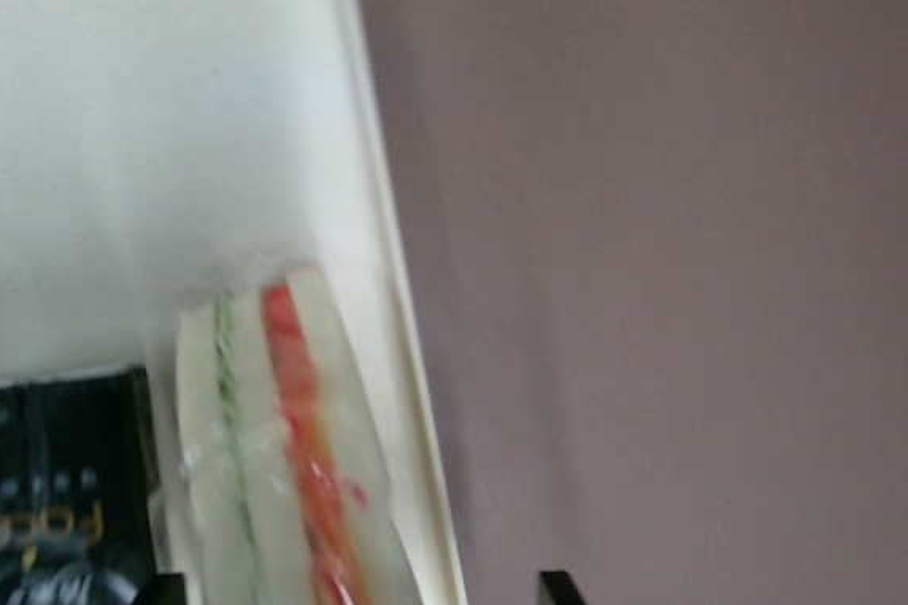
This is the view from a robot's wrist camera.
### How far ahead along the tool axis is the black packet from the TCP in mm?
15 mm

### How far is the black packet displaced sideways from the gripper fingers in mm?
left by 90 mm

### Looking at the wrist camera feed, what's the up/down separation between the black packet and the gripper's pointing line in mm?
up by 26 mm

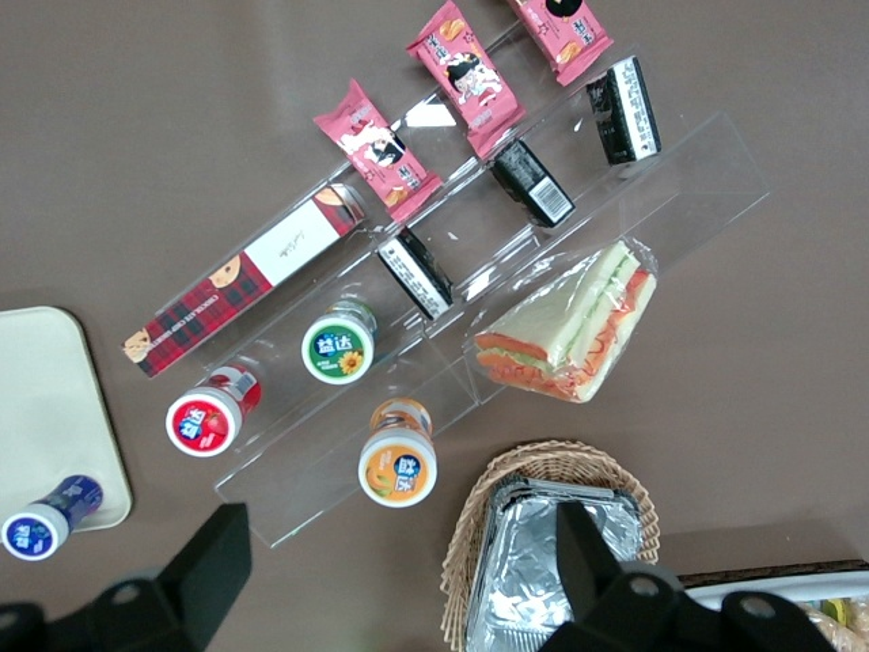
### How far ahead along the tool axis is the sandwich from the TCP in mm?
179 mm

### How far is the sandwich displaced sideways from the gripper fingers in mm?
right by 84 mm

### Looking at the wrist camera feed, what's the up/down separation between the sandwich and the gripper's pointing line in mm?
up by 22 mm

